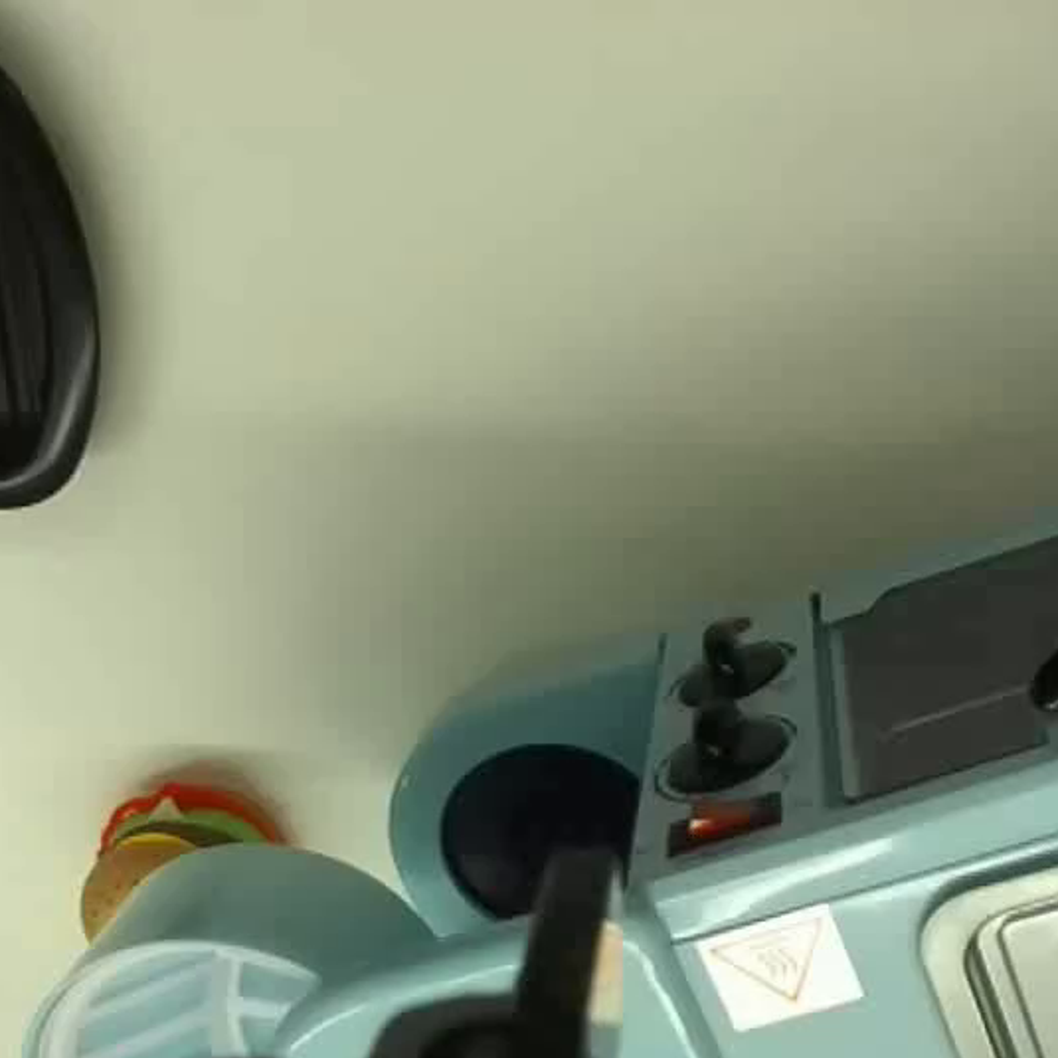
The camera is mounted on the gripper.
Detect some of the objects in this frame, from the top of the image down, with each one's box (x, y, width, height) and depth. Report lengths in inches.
black round object: [678, 619, 111, 87], 18.0 in
black round object: [666, 698, 125, 97], 16.5 in
black round object: [439, 746, 200, 174], 21.6 in

